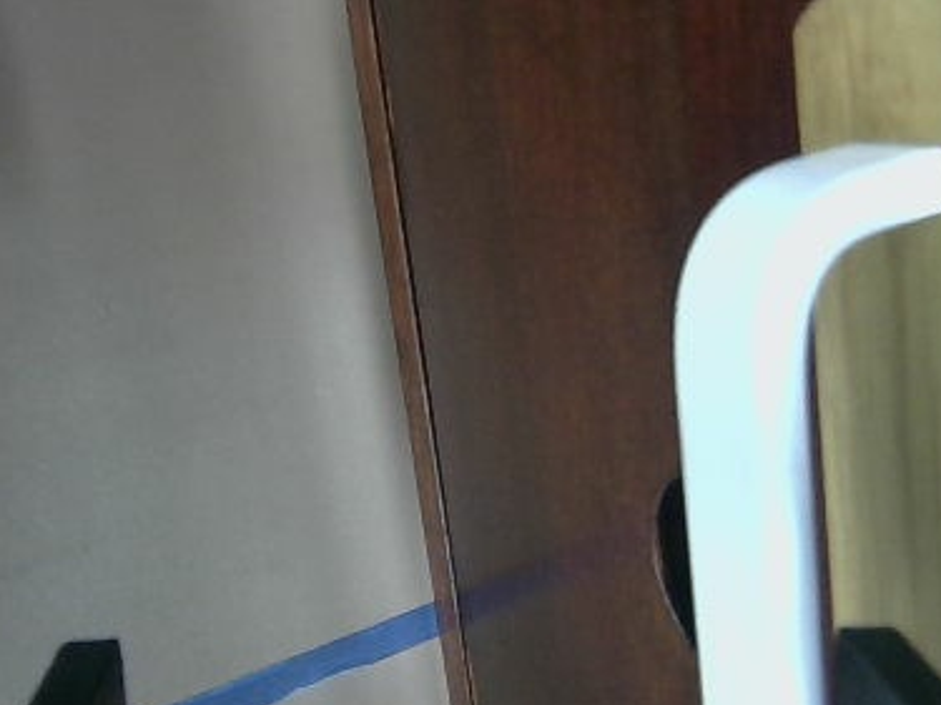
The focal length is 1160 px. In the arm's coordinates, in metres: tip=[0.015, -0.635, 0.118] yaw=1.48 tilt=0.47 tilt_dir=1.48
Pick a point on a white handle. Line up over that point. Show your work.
White handle: at (751, 462)
Spot straight below the gripper: (198, 443)
Error right in the image ~ 0.014 m
Error up in the image ~ 0.035 m
Image right, in the arm's axes = (cos(yaw), sin(yaw)) = (cos(1.48), sin(1.48)) = (0.091, 0.996)
Image up, in the arm's axes = (-sin(yaw), cos(yaw)) = (-0.996, 0.091)
Move = error right * image right + error up * image up = 0.014 * (0.091, 0.996) + 0.035 * (-0.996, 0.091) = (-0.034, 0.017) m
New position = tip + move = (0.015, -0.635) + (-0.034, 0.017) = (-0.019, -0.618) m
Length of the move = sqrt((-0.034)**2 + 0.017**2) = 0.038 m
Lined up before the move (within 0.02 m)? 0.038 >= 0.02, so no
